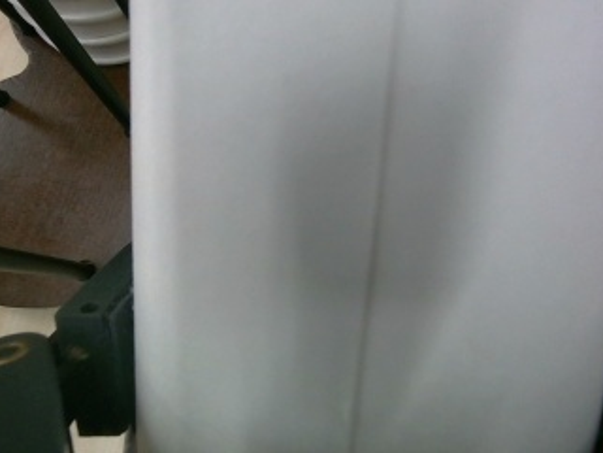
From this vantage point, how far off is the white cup at (402, 227)? Answer in a sentence. -> In this image, the depth of the white cup at (402, 227) is roughly 5.6 cm.
i need the depth for point (594, 423)
Answer in a sentence. -> From the look of it, point (594, 423) is 6.6 cm from the camera.
Is the camera more than 3 cm away from point (202, 374)? -> yes
Tell me the distance between the camera and point (12, 110). Answer in a sentence. -> Seen from the camera, point (12, 110) lies at a depth of 17.8 cm.
